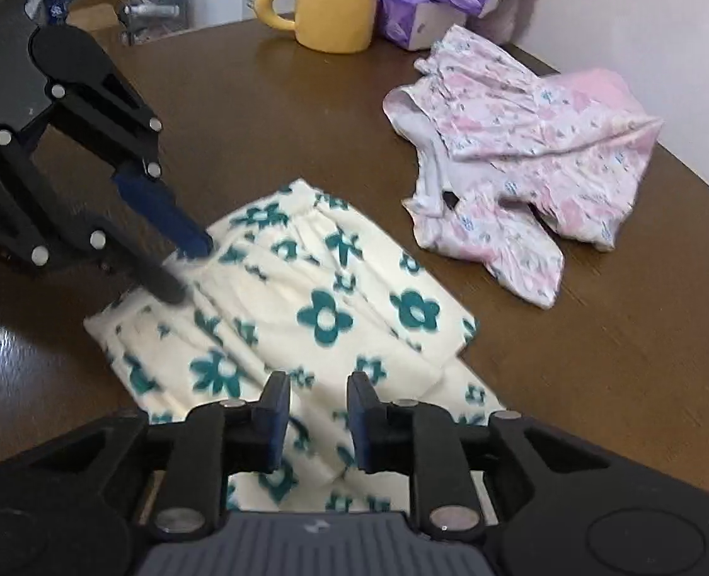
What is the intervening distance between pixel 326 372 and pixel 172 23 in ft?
6.109

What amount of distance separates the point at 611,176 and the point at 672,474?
0.269 meters

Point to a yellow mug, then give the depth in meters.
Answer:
(335, 12), 0.462 meters

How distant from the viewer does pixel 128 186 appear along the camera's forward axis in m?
0.201

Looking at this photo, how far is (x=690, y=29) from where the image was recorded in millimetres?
416

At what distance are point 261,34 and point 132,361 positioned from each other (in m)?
0.463

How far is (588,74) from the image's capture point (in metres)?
0.457

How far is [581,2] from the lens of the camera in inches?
20.61

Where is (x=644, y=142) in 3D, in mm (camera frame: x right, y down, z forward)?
(282, -136, 377)

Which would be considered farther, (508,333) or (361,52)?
(361,52)

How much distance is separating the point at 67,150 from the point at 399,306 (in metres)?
0.312

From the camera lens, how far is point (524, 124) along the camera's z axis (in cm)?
40.1

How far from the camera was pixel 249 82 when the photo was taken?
43.7cm

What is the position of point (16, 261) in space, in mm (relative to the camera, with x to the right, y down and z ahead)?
(-133, -9, 152)

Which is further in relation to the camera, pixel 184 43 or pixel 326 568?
pixel 184 43

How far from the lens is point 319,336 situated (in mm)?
228

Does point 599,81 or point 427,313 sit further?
point 599,81

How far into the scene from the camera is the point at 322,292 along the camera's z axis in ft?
0.789
